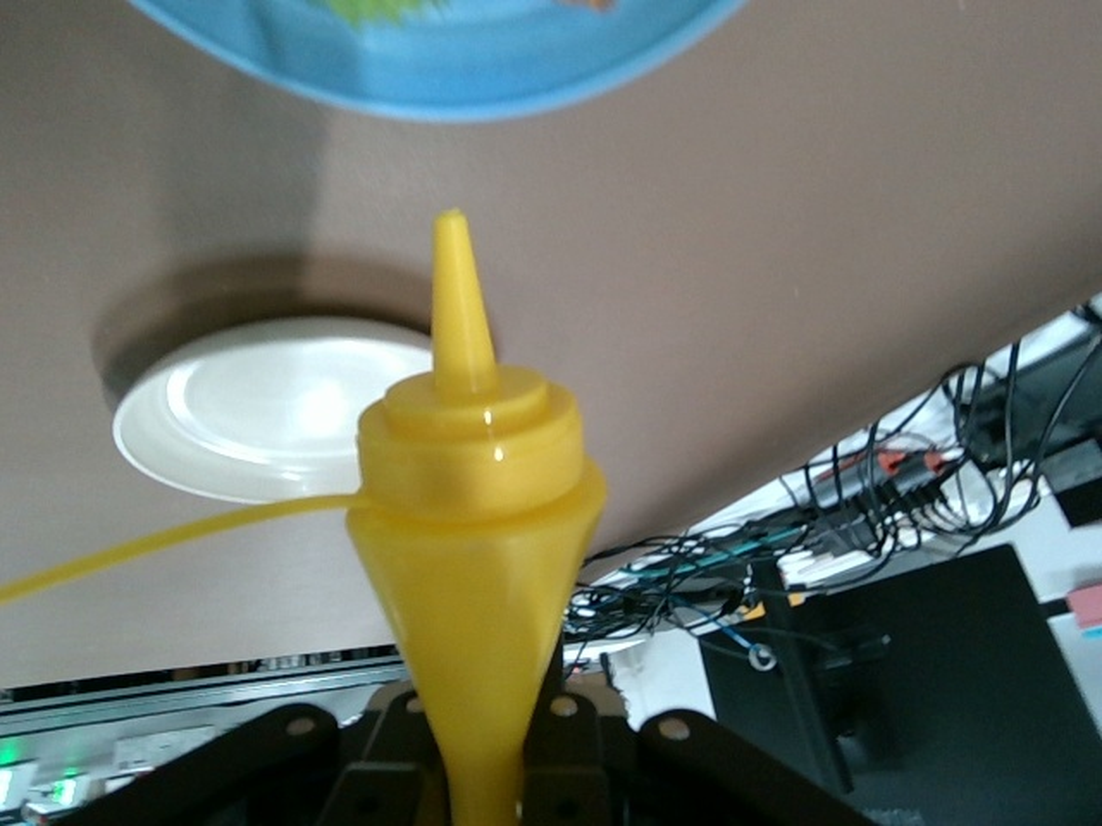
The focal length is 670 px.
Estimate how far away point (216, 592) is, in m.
0.678
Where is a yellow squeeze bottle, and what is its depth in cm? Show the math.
Location: (472, 520)
Edge pixels: (360, 491), (583, 552)
Apparent size = √((583 − 360)² + (552 − 491)²) = 231 px
True size ≈ 3.7 cm
Depth = focal length × true size / apparent size = 670 × 3.7 / 231 = 10.7 cm
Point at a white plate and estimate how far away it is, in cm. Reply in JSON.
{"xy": [247, 413], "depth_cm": 36.4}
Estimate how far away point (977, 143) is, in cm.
29.3
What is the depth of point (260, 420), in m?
0.376
